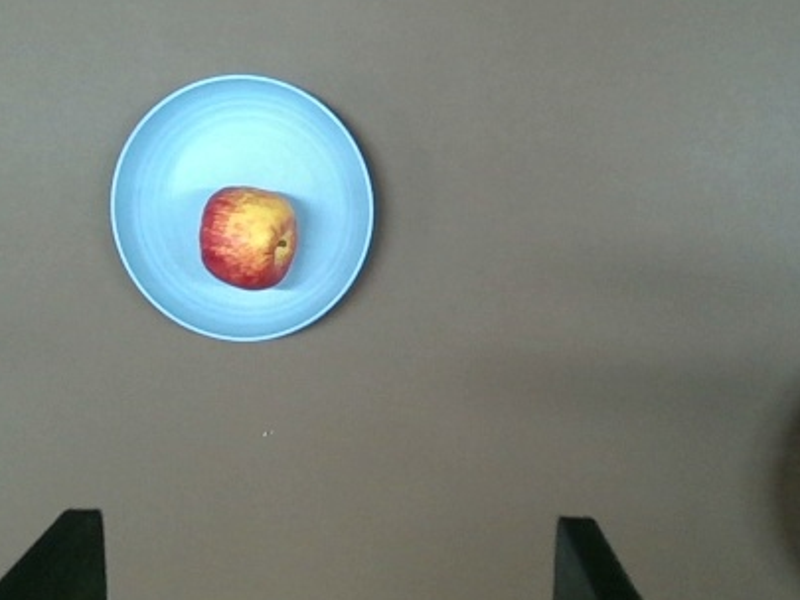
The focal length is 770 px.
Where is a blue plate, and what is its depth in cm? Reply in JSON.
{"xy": [230, 129], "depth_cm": 58.4}
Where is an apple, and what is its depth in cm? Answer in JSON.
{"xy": [247, 237], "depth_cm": 52.6}
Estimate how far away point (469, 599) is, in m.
0.62
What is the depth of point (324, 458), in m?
0.62
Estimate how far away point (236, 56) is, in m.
0.58
